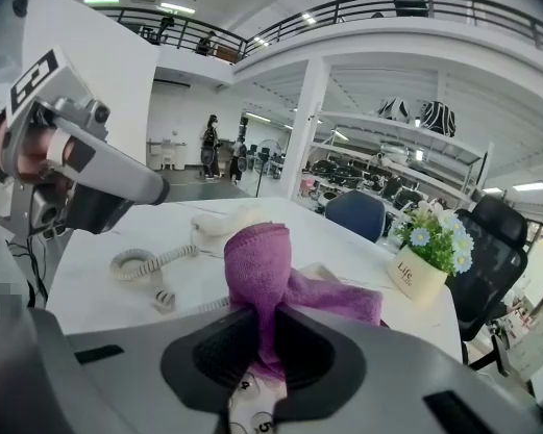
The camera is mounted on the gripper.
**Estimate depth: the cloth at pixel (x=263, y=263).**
3.7in

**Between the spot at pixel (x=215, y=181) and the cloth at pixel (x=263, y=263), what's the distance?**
155.5in

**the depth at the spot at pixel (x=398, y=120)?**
47.3in

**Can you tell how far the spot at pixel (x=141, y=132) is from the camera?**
57.9in

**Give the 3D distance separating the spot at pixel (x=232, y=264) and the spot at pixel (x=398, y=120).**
78.3in

